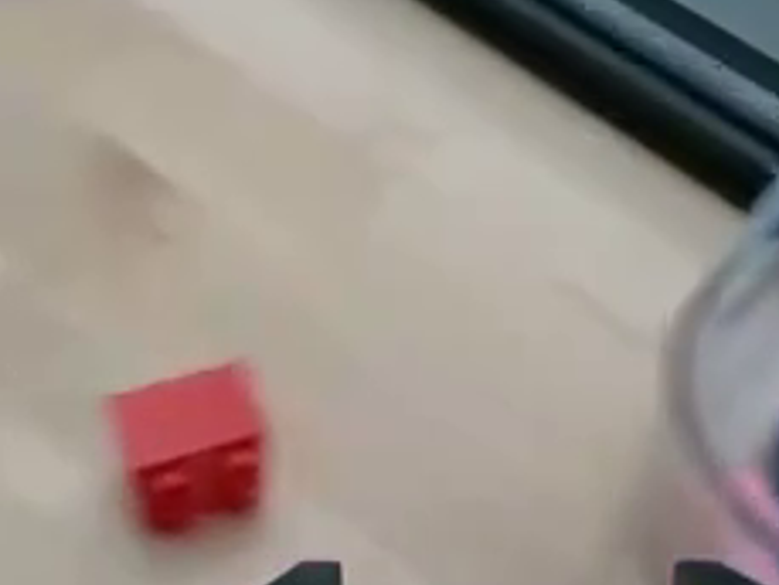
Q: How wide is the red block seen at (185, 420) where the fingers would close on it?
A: 0.030 meters or so.
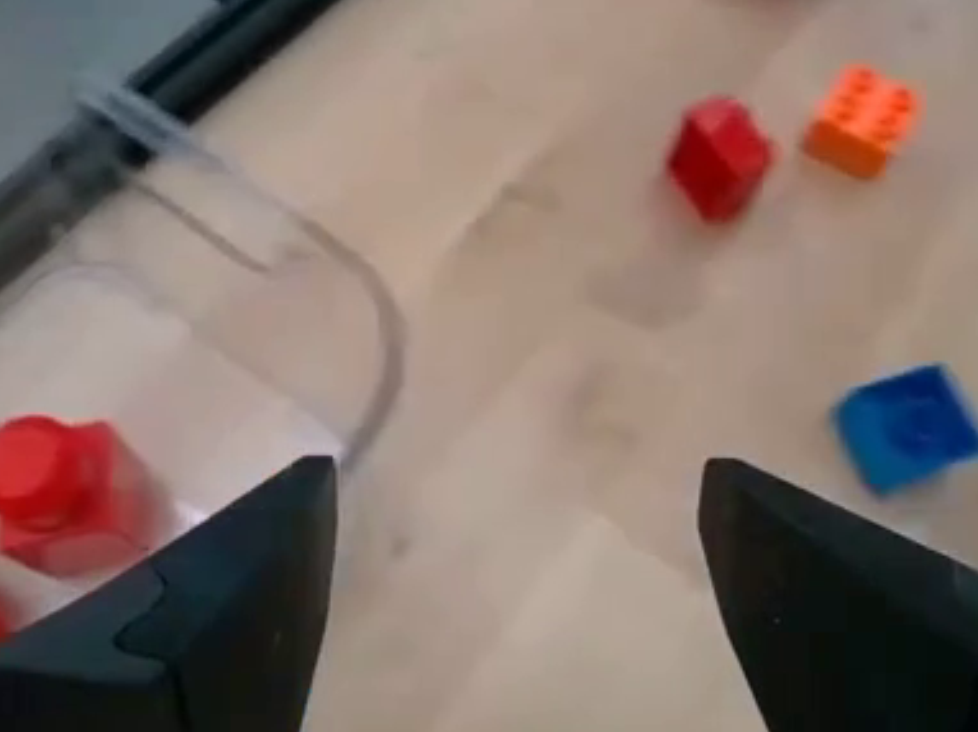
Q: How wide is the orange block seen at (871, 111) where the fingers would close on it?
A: 0.030 meters or so.
